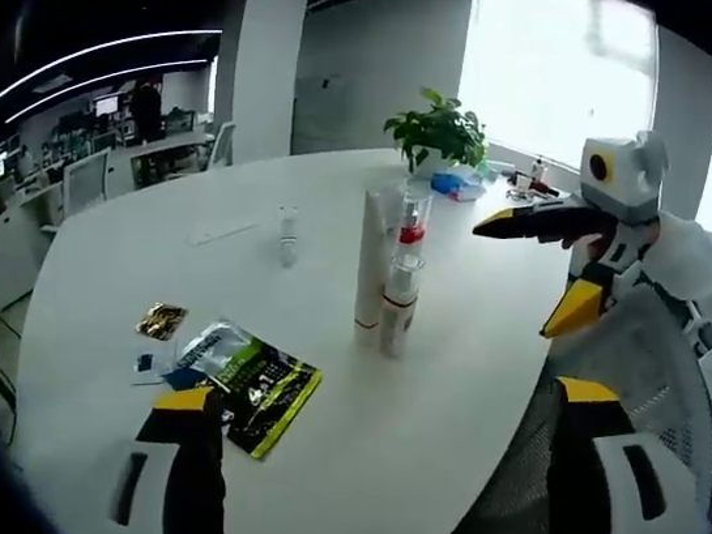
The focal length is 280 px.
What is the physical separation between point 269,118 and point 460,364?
3087mm

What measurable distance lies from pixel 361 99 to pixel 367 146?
0.60m

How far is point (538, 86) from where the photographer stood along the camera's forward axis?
1563 mm

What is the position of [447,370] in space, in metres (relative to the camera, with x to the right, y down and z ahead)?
(0.102, 0.119, 0.288)

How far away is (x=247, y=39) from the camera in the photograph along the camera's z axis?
190.8 centimetres

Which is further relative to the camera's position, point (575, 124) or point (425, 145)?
point (575, 124)

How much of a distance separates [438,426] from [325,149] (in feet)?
12.15

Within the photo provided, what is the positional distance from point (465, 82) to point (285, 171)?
214.6 cm

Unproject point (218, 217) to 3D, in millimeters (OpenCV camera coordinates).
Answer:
(-324, -112, 584)

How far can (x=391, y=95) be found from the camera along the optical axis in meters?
2.53

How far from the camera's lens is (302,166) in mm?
1020

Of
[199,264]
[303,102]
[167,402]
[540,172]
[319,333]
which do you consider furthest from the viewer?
[303,102]

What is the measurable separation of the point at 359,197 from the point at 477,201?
0.41m

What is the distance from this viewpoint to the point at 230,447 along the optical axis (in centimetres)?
19.4

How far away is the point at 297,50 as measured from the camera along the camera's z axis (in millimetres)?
2306

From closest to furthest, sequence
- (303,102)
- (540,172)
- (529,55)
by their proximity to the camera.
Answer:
(540,172) < (529,55) < (303,102)

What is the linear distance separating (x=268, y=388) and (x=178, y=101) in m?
6.08

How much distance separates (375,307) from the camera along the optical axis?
28.4cm

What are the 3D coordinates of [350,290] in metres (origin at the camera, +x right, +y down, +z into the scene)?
(-0.008, 0.034, 0.402)

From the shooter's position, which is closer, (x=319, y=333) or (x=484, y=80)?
(x=319, y=333)

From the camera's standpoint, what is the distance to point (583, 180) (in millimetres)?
177

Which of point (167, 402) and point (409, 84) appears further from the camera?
point (409, 84)

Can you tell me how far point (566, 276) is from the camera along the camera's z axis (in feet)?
1.58
